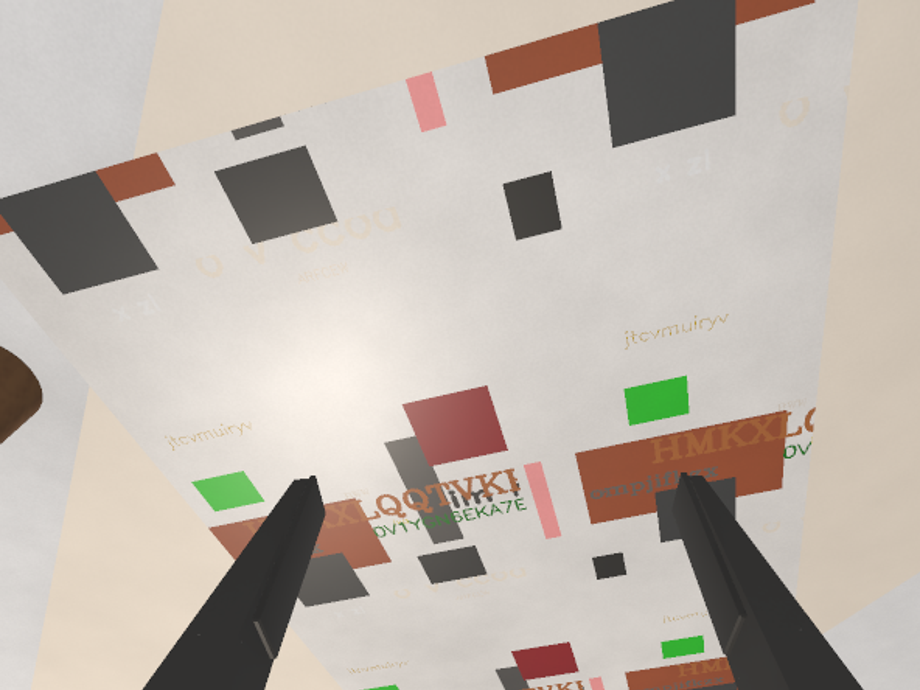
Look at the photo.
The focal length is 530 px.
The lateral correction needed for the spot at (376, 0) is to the left.
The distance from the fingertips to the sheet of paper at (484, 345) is 42 millimeters.
